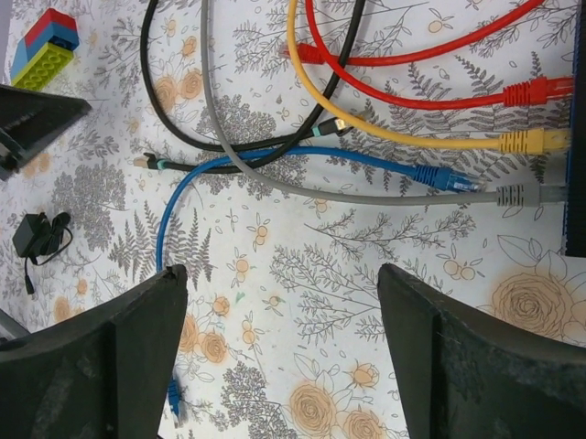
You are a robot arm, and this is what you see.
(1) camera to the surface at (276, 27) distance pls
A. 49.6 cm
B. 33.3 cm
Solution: B.
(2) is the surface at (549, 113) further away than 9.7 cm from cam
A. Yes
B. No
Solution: A.
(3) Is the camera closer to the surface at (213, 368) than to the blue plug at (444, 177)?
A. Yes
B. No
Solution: B.
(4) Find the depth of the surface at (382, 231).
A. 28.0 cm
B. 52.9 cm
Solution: A.
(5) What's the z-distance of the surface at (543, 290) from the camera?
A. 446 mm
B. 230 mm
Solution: B.
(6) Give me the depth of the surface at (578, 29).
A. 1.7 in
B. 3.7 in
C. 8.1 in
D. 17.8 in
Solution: C.
